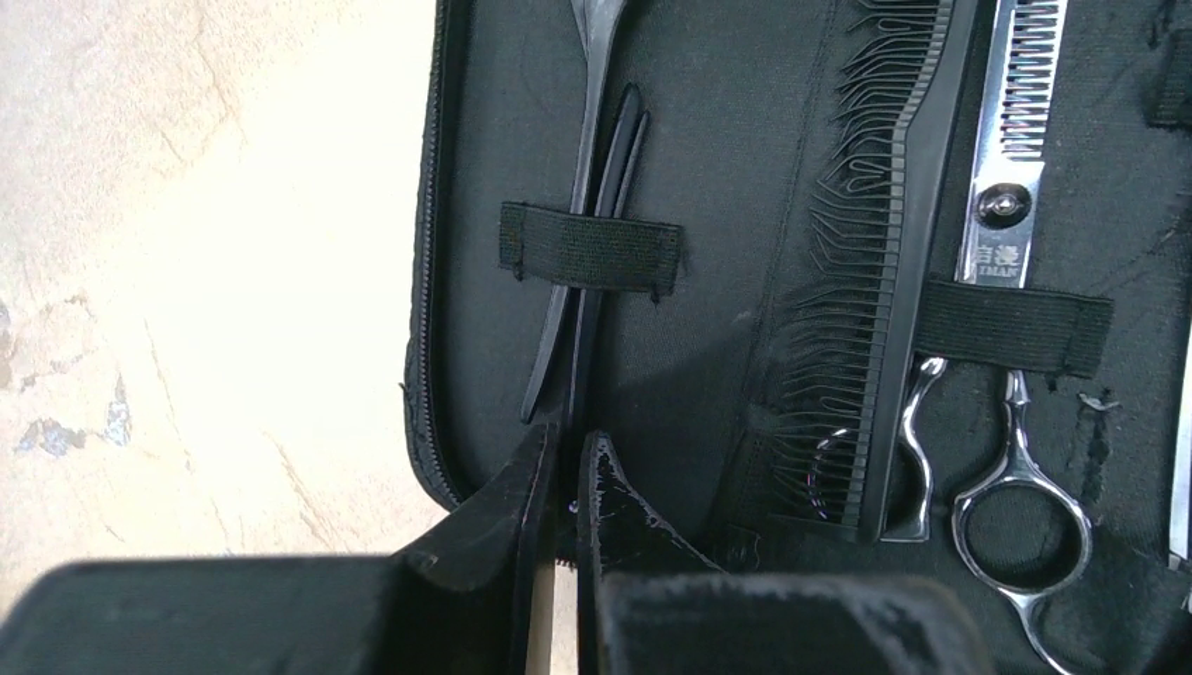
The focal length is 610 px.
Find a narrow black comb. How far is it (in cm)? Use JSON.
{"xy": [851, 317], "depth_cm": 12.3}
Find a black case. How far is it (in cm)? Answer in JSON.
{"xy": [730, 62], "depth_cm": 12.8}
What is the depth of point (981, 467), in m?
0.122
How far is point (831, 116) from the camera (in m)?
0.123
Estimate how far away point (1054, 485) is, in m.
0.116
